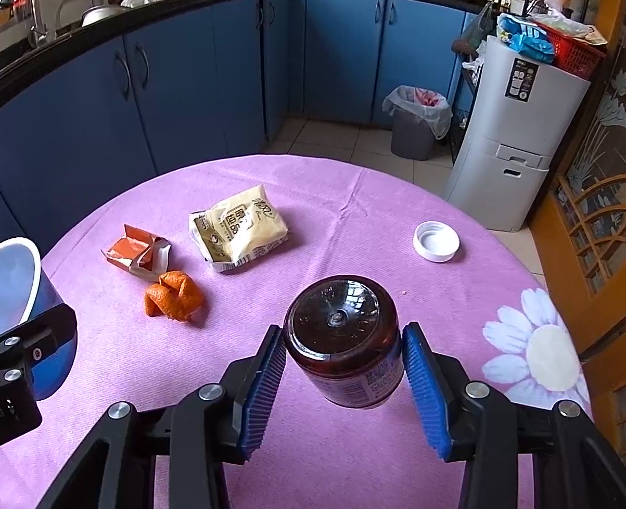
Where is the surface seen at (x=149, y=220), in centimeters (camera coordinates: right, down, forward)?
(-17.1, -3.4, 30.1)

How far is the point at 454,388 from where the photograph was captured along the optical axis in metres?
0.074

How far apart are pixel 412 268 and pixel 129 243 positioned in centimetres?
23.9

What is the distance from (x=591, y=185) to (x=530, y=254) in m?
0.397

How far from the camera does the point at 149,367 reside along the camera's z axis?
0.658 feet

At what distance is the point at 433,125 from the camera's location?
1.265 metres

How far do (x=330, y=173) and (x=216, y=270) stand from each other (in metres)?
0.165

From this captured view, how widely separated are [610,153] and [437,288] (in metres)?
0.931

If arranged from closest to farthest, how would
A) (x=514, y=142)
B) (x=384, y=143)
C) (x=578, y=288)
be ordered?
(x=578, y=288), (x=514, y=142), (x=384, y=143)

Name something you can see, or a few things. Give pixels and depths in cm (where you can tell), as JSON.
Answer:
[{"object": "round table", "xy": [322, 207], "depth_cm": 30.5}, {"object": "dark glass jar", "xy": [344, 339]}, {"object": "white jar lid", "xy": [436, 240], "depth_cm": 27.1}, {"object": "cream snack wrapper", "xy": [239, 229], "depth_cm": 25.7}]

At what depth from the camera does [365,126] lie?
1.629 meters

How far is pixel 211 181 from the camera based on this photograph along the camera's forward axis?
33.8 centimetres

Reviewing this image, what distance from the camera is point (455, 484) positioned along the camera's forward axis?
0.144 meters

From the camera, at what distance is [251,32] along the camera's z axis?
0.969 m

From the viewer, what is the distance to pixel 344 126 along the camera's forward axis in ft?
5.344

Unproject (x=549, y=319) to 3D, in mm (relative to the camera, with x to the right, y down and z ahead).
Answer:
(199, 57, 213)

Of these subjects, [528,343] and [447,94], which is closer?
[528,343]

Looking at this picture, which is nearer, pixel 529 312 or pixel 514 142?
pixel 529 312
